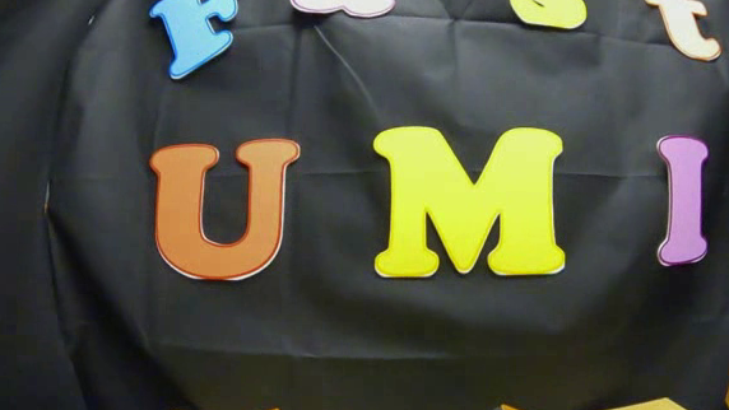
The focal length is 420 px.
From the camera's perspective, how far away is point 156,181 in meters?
0.77

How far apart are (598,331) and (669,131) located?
0.49 meters

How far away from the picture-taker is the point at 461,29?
0.76 m

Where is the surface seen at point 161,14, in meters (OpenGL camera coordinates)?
(-0.519, 0.560, -0.836)

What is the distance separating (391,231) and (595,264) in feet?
1.25

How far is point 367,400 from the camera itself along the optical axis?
0.65 metres

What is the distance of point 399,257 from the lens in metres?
0.69

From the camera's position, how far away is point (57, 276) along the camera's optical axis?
2.250 feet

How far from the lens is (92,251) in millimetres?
707

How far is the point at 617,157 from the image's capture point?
686mm

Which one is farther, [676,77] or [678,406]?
[676,77]

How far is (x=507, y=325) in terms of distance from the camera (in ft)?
2.11

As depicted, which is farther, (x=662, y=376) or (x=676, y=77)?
(x=676, y=77)

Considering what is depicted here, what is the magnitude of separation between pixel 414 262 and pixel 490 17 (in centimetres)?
60.6

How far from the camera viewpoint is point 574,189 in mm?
680

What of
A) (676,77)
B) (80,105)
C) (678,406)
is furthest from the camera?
(80,105)

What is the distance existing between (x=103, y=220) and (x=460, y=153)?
72.6cm

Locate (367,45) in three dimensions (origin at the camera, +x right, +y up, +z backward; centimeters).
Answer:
(0.0, 36.6, -76.3)

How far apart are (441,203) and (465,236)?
3.06 inches

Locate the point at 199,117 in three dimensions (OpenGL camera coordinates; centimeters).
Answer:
(-34.0, 21.0, -77.7)

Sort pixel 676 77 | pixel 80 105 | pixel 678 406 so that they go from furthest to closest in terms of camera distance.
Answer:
pixel 80 105, pixel 676 77, pixel 678 406

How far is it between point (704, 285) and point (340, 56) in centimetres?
91.1

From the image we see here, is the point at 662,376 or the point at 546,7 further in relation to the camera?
the point at 546,7
